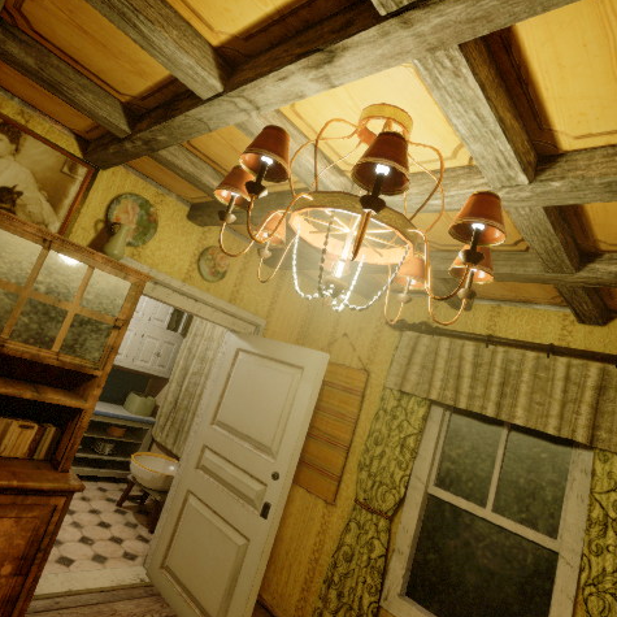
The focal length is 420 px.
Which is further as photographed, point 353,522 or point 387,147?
point 353,522

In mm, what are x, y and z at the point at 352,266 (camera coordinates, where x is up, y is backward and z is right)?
(322, -3150, 325)

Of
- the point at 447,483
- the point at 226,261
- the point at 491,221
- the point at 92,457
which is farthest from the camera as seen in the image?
the point at 92,457

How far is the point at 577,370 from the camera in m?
2.65

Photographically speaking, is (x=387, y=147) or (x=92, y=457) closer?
(x=387, y=147)

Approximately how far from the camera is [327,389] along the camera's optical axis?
3.95 m

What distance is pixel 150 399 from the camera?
5.46 m

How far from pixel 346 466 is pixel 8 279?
283 centimetres

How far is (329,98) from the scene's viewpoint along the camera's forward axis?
158 centimetres

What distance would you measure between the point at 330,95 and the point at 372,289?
241 centimetres

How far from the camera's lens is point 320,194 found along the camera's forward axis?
1359mm

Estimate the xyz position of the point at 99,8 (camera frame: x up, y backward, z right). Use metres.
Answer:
(1.00, -1.29, -0.70)

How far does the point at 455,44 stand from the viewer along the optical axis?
106cm

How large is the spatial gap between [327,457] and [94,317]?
230 cm

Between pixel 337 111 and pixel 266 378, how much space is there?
86.3 inches

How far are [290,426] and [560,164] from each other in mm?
2265

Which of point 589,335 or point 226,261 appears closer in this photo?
point 589,335

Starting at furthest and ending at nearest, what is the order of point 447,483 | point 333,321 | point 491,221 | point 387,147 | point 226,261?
point 333,321
point 226,261
point 447,483
point 491,221
point 387,147

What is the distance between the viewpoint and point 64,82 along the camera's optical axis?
1.86 m

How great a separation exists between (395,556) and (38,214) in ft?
11.0

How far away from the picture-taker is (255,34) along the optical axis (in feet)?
4.48

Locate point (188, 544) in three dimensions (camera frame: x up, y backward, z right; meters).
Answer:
(-1.80, -3.24, -0.92)

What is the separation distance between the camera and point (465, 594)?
2874 mm
